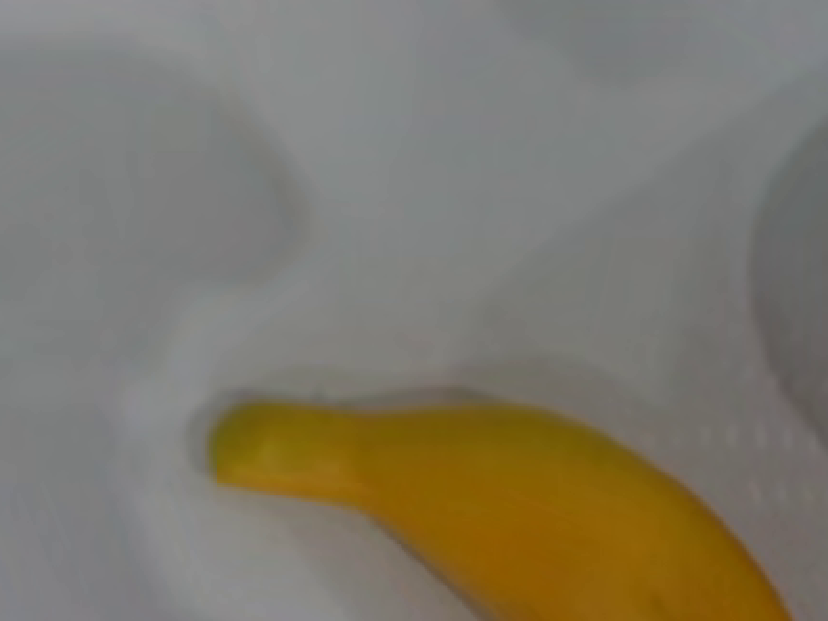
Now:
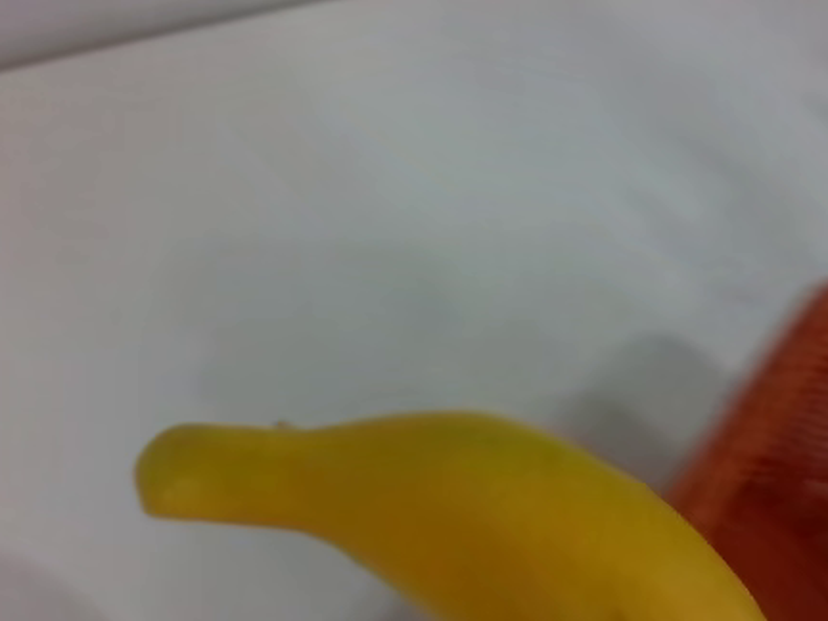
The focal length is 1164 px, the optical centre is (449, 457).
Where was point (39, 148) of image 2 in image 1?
out of view
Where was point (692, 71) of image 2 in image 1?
out of view
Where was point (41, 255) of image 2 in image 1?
out of view
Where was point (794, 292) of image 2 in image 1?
out of view
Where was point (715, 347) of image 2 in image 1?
out of view
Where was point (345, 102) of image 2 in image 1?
out of view
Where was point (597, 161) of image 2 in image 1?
out of view
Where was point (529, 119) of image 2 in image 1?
out of view
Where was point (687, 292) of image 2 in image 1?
out of view
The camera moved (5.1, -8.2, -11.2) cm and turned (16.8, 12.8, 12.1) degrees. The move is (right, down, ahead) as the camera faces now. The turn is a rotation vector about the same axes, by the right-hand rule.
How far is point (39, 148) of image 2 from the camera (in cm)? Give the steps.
Same point in image 1: out of view, so can't triangulate
Depth by eye ~ 40.5 cm
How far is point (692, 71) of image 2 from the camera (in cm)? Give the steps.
Same point in image 1: out of view, so can't triangulate
Depth by eye ~ 64.0 cm
